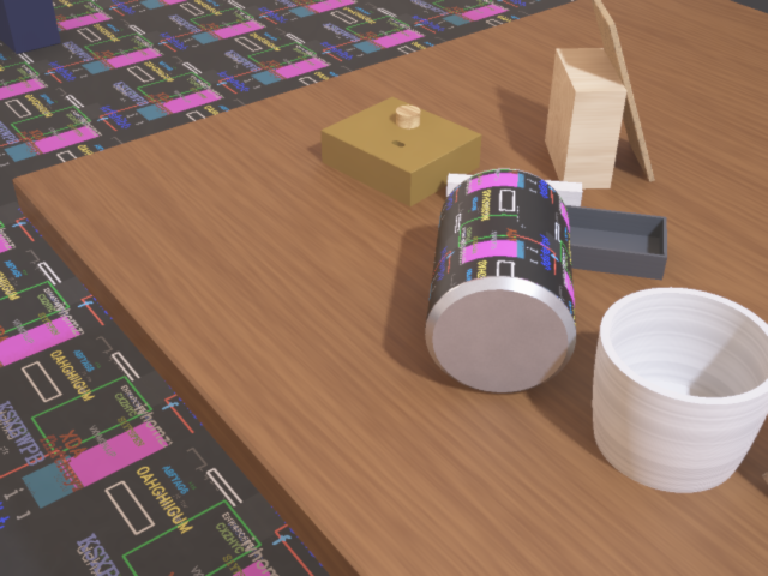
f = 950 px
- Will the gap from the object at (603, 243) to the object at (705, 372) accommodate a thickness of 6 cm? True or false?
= True
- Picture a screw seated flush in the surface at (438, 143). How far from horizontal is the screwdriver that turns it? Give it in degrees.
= 90
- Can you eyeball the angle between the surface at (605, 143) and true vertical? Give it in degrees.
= 0
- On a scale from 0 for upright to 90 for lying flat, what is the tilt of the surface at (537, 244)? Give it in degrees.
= 66
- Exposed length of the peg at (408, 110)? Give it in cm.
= 1
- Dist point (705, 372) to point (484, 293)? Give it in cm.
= 12
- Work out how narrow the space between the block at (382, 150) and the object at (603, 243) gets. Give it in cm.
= 8
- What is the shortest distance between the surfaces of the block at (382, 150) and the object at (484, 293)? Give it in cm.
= 7
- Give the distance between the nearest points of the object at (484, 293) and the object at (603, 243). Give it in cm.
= 1
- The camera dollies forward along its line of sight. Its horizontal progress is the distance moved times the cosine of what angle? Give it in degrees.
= 37
